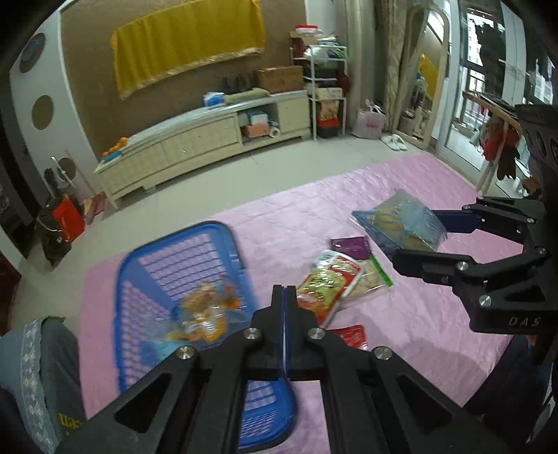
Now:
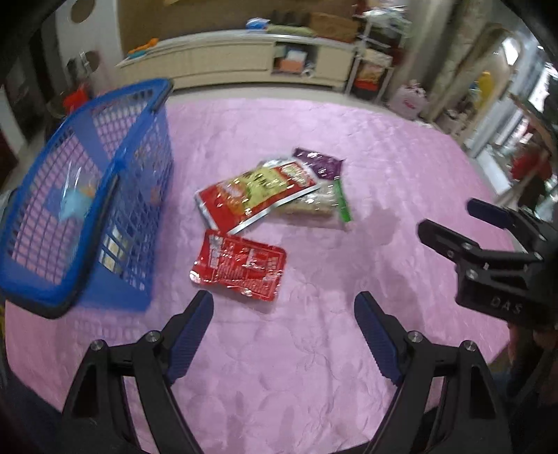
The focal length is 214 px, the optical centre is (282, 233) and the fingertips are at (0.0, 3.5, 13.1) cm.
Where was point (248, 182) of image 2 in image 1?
[316, 288]
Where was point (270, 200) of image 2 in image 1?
[337, 295]
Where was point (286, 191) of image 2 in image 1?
[345, 283]
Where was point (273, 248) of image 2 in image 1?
[353, 327]
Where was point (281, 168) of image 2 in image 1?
[332, 266]
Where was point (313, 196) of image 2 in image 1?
[362, 278]
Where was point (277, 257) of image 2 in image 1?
[358, 332]
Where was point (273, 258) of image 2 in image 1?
[357, 333]
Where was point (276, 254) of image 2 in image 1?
[357, 330]
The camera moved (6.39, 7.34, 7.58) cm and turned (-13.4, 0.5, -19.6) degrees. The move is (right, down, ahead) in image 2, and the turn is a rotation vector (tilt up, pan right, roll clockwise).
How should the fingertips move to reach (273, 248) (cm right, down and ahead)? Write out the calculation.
Same point in image 1: (353, 327)
Lens distortion: too large to triangulate
Depth: about 20.1 cm
Right of the camera = (x - centre x) * depth / focal length = (273 - 282) * 20.1 / 214 = -0.8 cm
Down from the camera = (y - centre y) * depth / focal length = (248 - 233) * 20.1 / 214 = 1.4 cm
From the fingertips = (right, down, depth) - fingertips = (-0.8, 1.4, 20.1) - (0.0, 3.5, 13.1) = (-0.8, -2.1, 7.0) cm
Between the fingers? no
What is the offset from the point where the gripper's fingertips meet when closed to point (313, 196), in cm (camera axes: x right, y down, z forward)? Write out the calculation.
Same point in image 1: (362, 278)
Lens distortion: too large to triangulate
Depth: about 23.2 cm
Right of the camera = (x - centre x) * depth / focal length = (313 - 282) * 23.2 / 214 = 3.4 cm
Down from the camera = (y - centre y) * depth / focal length = (196 - 233) * 23.2 / 214 = -4.0 cm
From the fingertips = (right, down, depth) - fingertips = (3.4, -4.0, 23.2) - (0.0, 3.5, 13.1) = (3.4, -7.5, 10.1) cm
Between the fingers? no
